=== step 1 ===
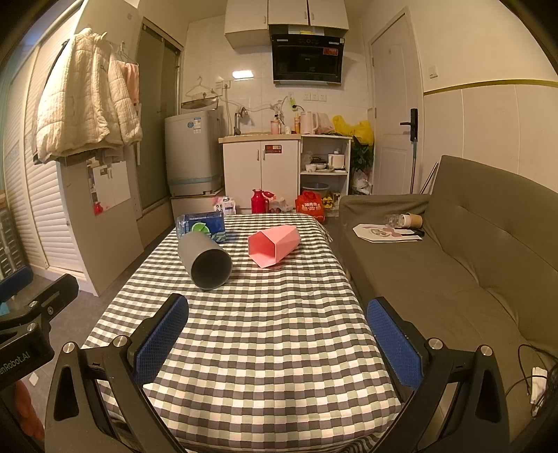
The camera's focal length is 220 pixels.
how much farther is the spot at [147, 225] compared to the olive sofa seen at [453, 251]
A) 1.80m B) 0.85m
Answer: B
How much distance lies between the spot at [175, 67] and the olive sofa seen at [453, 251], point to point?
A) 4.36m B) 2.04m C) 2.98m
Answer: C
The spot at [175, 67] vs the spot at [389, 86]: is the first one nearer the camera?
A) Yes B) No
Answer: B
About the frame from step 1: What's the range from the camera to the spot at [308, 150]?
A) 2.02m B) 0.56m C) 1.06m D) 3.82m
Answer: A
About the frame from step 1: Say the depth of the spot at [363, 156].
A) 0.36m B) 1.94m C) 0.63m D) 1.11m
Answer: B
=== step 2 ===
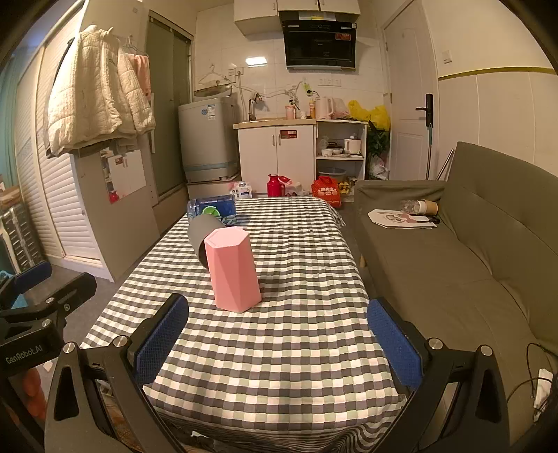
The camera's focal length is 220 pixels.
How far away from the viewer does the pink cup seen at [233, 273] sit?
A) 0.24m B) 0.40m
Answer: A
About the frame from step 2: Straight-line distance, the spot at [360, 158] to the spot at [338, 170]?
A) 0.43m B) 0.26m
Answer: B
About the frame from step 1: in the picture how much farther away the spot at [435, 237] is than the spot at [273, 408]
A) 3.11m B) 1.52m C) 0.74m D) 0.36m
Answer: C
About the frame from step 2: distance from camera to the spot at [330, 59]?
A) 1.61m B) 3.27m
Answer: A
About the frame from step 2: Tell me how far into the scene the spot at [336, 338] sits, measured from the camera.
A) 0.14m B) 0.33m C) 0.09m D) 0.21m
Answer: D
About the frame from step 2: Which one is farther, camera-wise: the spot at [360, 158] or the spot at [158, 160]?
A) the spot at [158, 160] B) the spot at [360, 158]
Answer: B
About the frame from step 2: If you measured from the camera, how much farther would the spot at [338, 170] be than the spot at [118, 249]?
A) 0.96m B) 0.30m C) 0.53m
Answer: A
